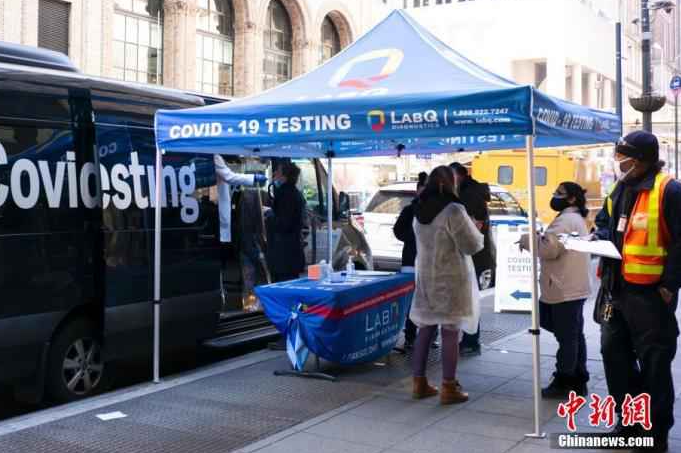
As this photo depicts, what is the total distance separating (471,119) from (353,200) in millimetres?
25156

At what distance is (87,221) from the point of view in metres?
6.63

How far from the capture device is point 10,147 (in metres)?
5.98

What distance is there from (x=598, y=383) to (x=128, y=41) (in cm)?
2483

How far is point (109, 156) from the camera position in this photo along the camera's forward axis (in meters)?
6.74

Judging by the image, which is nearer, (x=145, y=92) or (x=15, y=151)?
(x=15, y=151)

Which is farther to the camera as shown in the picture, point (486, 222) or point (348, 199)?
point (348, 199)

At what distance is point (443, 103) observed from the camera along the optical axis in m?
5.70

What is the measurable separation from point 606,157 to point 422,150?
69.3 feet

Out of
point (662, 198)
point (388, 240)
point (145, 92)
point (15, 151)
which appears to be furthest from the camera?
point (388, 240)

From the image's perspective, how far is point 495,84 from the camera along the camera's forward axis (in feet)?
19.1

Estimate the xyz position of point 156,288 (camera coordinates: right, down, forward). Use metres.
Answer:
(-1.58, 0.53, 7.02)

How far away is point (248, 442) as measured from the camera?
539 cm

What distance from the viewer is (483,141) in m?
8.94

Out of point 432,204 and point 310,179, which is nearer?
point 432,204

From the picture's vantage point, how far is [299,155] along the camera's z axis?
9131 millimetres

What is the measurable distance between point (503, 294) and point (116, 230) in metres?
5.87

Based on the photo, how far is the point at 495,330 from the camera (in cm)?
965

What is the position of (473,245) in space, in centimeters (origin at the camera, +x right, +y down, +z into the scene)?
(100, 14, 615)

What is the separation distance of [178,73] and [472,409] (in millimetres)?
26044

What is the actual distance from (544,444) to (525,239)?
155 cm

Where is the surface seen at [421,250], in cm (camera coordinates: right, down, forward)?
(63, 19, 635)

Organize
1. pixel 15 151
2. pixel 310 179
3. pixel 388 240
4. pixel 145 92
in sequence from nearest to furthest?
pixel 15 151 < pixel 145 92 < pixel 310 179 < pixel 388 240
